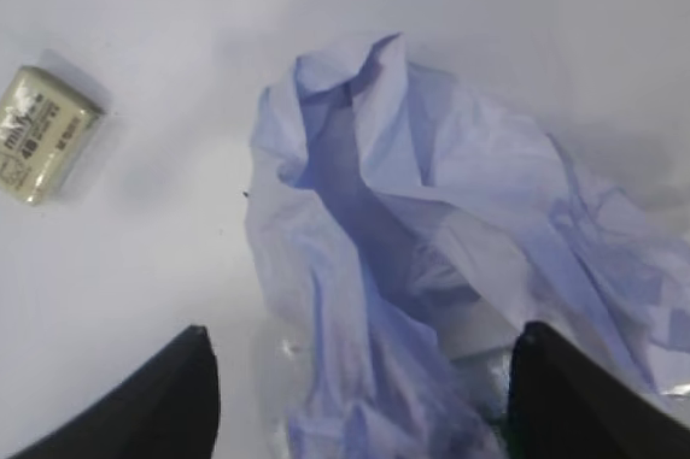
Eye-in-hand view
### In the approach direction, what's the distance between the fingertips and the eraser at <36, 128>?
6.1 centimeters

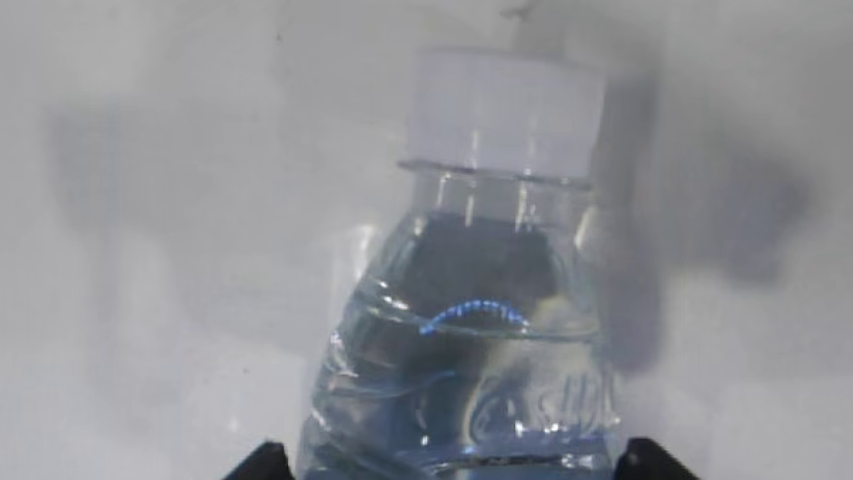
### In the approach direction, what's the distance between the fingertips and the white cap at <505, 112>?
4.8 centimeters

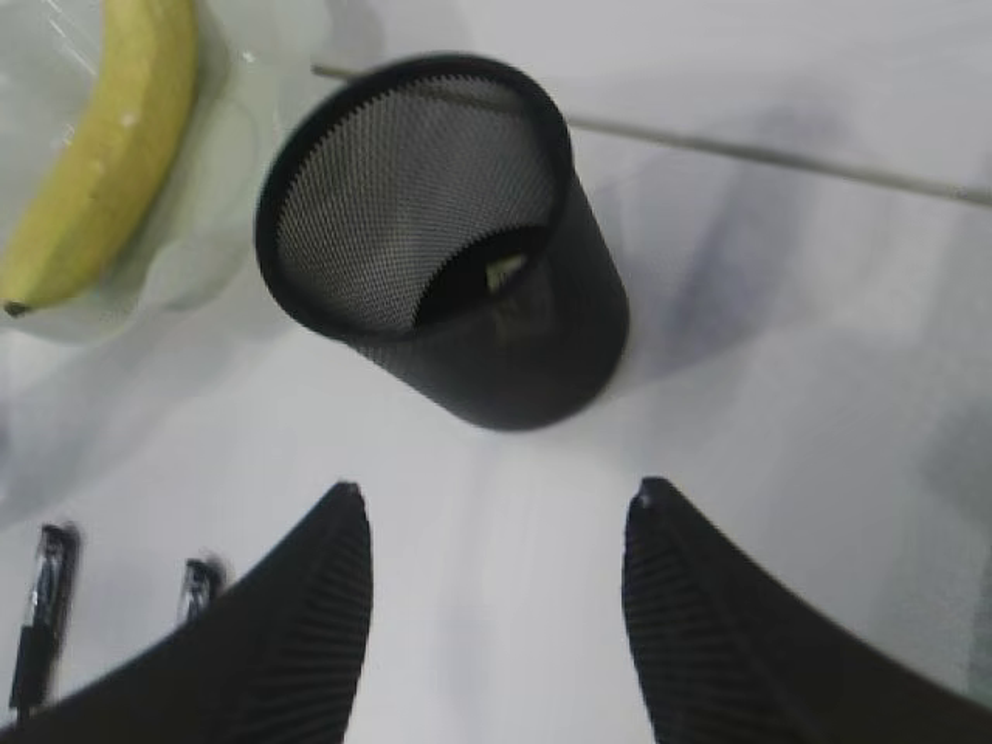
### In the approach direction, what's the distance between the fingertips and the banana at <98, 192>?
22.2 centimeters

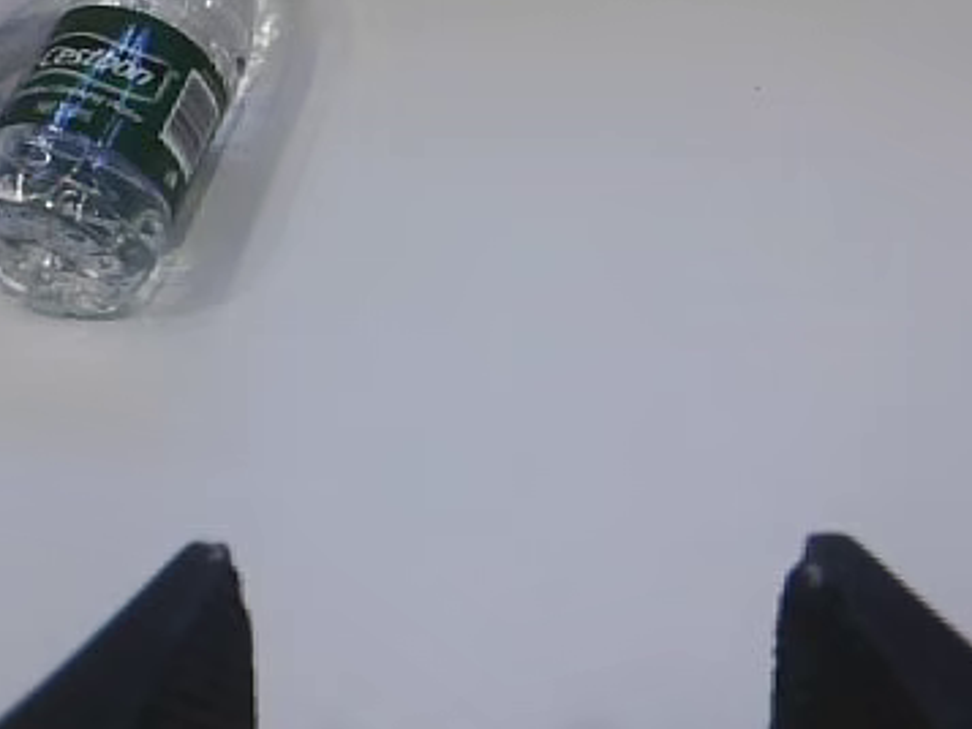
### In the approach direction, what's the distance between the fingertips and the bottle at <72, 191>?
26.5 centimeters

